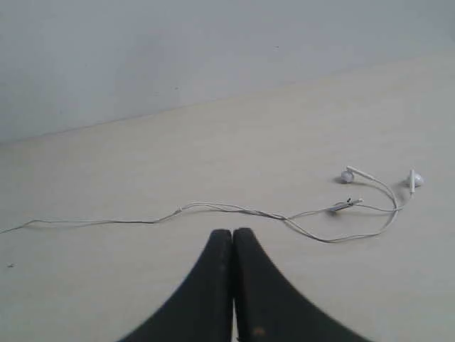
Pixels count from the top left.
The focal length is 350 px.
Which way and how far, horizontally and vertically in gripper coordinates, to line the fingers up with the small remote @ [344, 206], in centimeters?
right: 13.0 and down: 11.1
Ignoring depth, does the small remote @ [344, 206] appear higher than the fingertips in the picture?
yes
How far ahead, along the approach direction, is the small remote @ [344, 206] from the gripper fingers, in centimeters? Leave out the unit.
23.8
